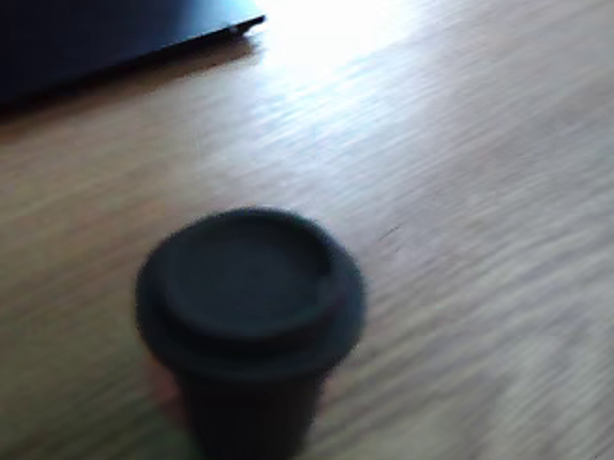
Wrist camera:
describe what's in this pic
A dark cup with a matching lid stands on a wood-grain surface, with part of a flat dark object at the top left.
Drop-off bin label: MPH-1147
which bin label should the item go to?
It should go to the bin labelled MPH-1147.
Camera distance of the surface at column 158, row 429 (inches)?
6.1 in.
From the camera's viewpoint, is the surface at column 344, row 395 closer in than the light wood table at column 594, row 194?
Yes.
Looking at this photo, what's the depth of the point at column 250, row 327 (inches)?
4.8 in.
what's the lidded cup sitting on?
The cup is on a wood-grain surface.
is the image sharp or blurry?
It's blurry, with soft edges on the objects and smeared detail.
